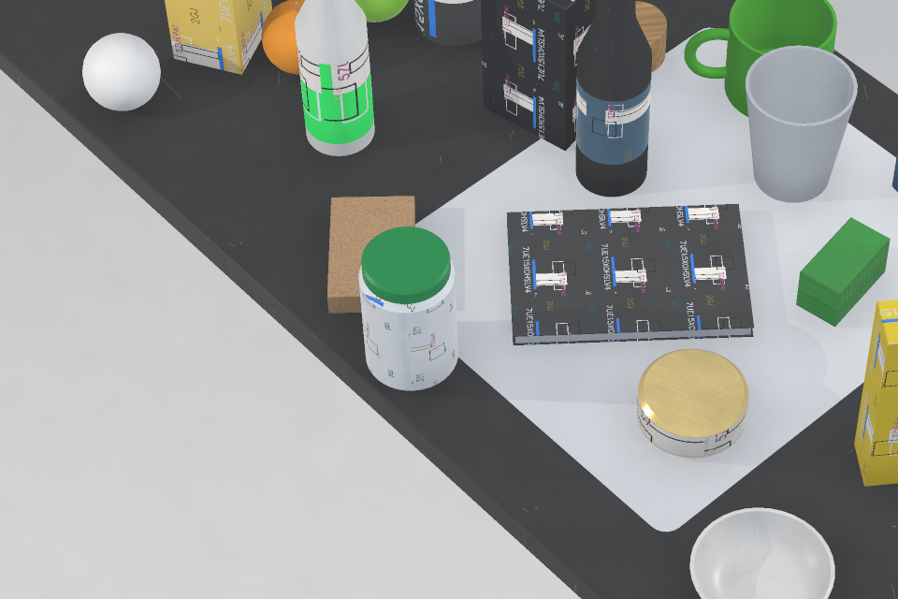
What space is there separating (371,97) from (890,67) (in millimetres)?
1290

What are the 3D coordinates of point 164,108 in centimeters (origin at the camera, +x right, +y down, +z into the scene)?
(-24.6, -16.5, 220.9)

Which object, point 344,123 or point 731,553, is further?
point 344,123

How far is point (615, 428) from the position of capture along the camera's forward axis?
1978mm

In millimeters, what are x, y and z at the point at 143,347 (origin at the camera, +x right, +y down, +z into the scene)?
(-361, 57, 3018)

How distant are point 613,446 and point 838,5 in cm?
151.3

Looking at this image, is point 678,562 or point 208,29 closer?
point 678,562

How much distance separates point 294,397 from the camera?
2965 millimetres

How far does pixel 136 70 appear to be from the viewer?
2.162 meters

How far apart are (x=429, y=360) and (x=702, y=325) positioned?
0.223 metres

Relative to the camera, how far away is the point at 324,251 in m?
2.101

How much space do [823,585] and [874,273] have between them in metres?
0.302

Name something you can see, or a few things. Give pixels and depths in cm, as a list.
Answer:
- can (692, 402): 194.8 cm
- jar (409, 308): 192.4 cm

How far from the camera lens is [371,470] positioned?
9.501ft

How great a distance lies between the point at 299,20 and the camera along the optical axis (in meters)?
2.075

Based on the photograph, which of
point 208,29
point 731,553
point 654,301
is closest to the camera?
point 731,553

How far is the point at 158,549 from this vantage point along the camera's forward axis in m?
2.836

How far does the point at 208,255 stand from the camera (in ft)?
6.994
